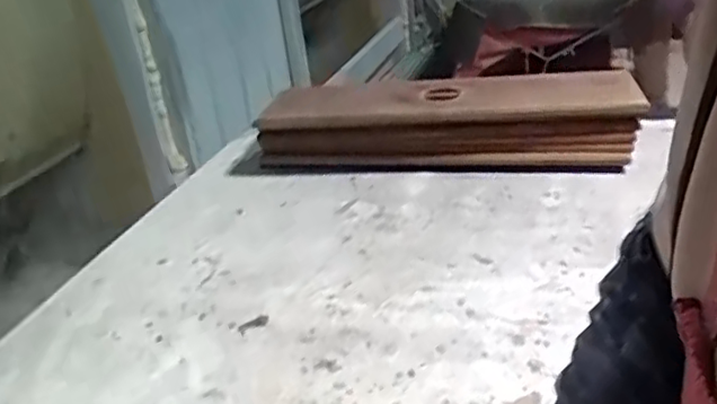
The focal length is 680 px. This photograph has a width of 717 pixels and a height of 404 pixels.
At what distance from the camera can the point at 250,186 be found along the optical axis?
1.22m

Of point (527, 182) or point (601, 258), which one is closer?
point (601, 258)

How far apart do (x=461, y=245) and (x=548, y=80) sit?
0.43m

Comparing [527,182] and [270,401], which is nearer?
[270,401]

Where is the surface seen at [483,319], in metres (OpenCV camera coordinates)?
(0.145, 0.137, 0.795)

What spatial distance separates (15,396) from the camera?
0.76 m

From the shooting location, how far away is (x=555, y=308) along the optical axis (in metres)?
0.81

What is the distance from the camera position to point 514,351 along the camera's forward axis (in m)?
0.74

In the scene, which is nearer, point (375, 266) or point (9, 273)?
point (375, 266)

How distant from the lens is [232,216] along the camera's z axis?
3.719 feet

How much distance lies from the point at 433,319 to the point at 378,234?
261 mm

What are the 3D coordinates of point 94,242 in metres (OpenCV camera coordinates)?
(-0.973, 0.147, 2.516)

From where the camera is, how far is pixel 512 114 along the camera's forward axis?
1214 millimetres

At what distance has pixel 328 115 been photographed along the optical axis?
124.2 cm

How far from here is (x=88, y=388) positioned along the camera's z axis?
0.75m

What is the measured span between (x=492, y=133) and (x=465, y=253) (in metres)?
0.32

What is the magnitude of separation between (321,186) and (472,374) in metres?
0.54

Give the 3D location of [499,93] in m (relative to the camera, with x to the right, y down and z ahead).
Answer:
(0.256, -0.196, 1.235)

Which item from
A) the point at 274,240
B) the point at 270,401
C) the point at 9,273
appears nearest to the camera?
the point at 270,401

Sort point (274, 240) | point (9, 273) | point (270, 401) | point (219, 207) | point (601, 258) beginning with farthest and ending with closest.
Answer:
point (9, 273), point (219, 207), point (274, 240), point (601, 258), point (270, 401)

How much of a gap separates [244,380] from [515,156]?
2.098ft

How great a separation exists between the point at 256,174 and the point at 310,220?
0.776ft

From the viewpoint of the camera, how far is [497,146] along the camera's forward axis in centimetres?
119.7
